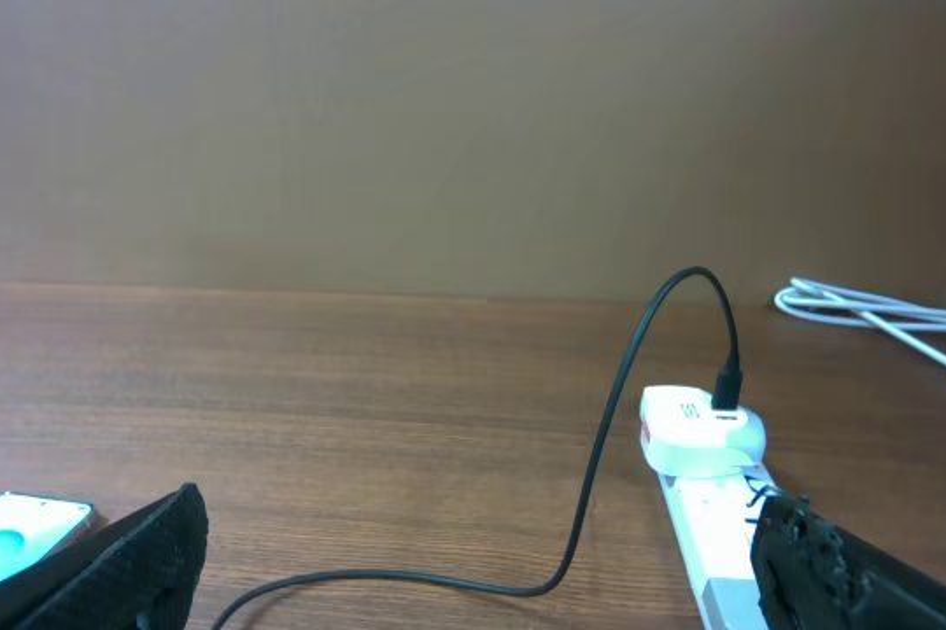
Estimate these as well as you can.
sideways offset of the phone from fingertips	left 10.3 inches
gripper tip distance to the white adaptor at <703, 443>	10.8 inches
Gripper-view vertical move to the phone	down
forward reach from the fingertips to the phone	6.6 inches
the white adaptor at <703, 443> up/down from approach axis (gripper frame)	down 5.3 inches
